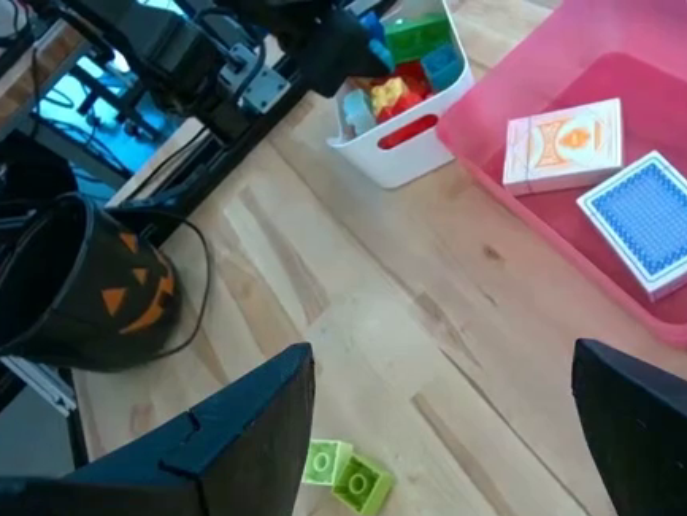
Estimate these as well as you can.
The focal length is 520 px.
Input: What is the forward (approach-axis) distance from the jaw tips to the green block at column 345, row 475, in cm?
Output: That'd be 21.3cm.
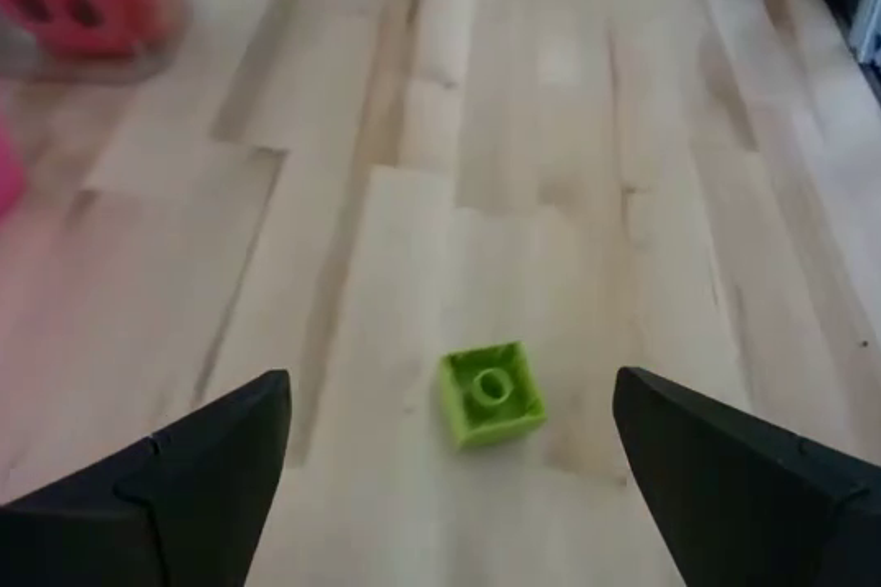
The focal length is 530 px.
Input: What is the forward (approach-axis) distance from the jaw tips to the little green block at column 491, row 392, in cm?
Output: That'd be 7.8cm.
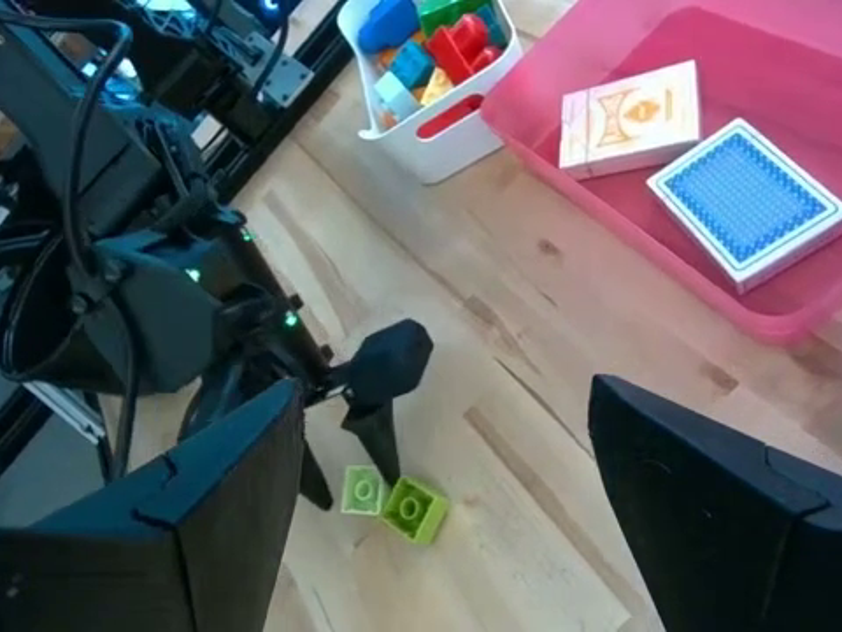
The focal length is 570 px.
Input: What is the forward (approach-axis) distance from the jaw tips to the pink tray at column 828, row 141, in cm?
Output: That'd be 25.6cm.
